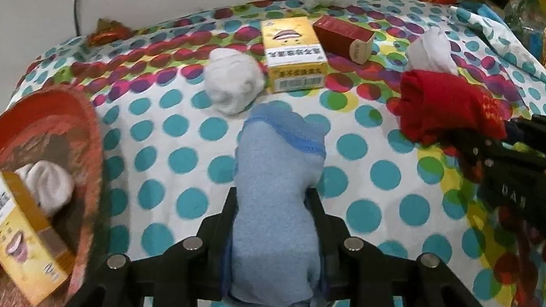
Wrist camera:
Sweeping the red sock at (437, 102) away from the white sock at (233, 76) means moving it which way in the image, right or left?
right
From the viewpoint of someone standing in front of the camera but facing away from the lens, on which side, left or right, does the red sock at (437, 102) sit relative to the white sock at (233, 76)?
right
